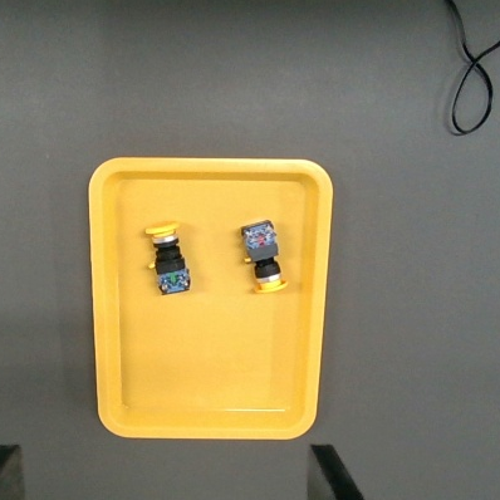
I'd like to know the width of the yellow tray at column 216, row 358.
Approx. 26.7 cm.

